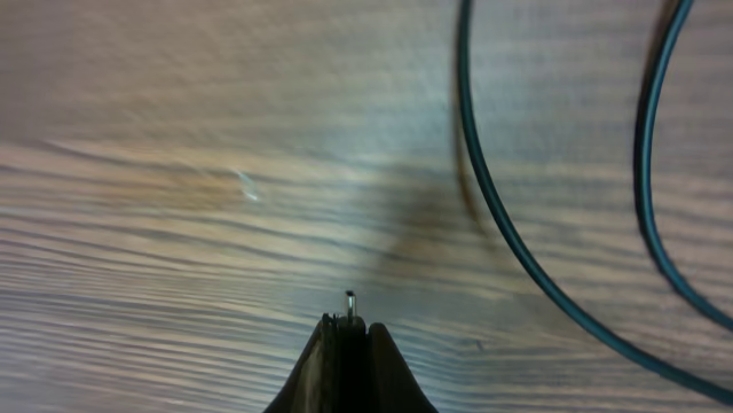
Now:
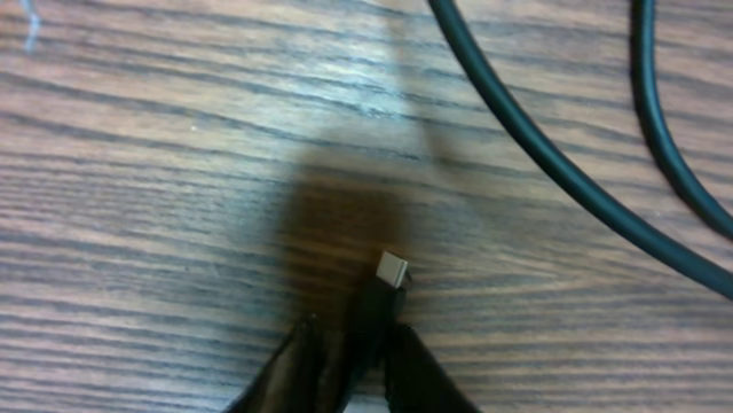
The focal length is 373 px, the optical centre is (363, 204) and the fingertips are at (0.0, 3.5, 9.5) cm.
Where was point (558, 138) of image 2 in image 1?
[581, 255]
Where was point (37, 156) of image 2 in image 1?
[253, 270]
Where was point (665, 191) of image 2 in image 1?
[668, 290]
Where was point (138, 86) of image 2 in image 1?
[309, 229]
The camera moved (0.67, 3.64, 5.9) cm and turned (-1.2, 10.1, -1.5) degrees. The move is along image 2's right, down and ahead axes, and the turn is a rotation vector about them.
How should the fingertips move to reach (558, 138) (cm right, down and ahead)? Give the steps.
Match in image 1: (581, 255)
Lens distortion: small
With the camera's turn undone = (581, 255) rotated by (1.2, -10.1, 1.5) degrees = (499, 248)
Parallax in y = 248 - 138 = 110 px
Pixels from centre = 248 - 204 = 44 px
Depth = (focal length · move down - pixels from centre · move ahead) / parallax = (373 · 3.64 - 44 · 5.9) / 110 = (1357.72 - 259.6) / 110 = 1098.12 / 110 = 10.0 cm
Right of the camera = (x - centre x) · depth / focal length = (558 - 363) · 10.0 / 373 = 5.2 cm
Down from the camera = (y - centre y) · depth / focal length = (138 - 204) · 10.0 / 373 = -1.8 cm
Offset = (right, down, depth) - fingertips = (5.2, -1.8, 10.0) - (0.0, 3.5, 9.5) = (5.2, -5.3, 0.5) cm
Would the fingertips close on that exact spot? no
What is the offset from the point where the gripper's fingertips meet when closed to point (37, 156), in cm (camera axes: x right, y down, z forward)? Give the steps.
Match in image 1: (253, 270)
Lens distortion: small
With the camera's turn undone = (253, 270) rotated by (1.2, -10.1, 1.5) degrees = (176, 262)
Parallax in x = 176 - 37 = 139 px
Pixels from centre = 176 - 363 = -187 px
Depth = (focal length · move right - pixels from centre · move ahead) / parallax = (373 · 0.67 - (-187) · 5.9) / 139 = (249.91 - (-1103.3)) / 139 = 1353.21 / 139 = 9.7 cm
Right of the camera = (x - centre x) · depth / focal length = (37 - 363) · 9.7 / 373 = -8.5 cm
Down from the camera = (y - centre y) · depth / focal length = (156 - 204) · 9.7 / 373 = -1.2 cm
Offset = (right, down, depth) - fingertips = (-8.5, -1.2, 9.7) - (0.0, 3.5, 9.5) = (-8.5, -4.7, 0.2) cm
Would the fingertips close on that exact spot? no
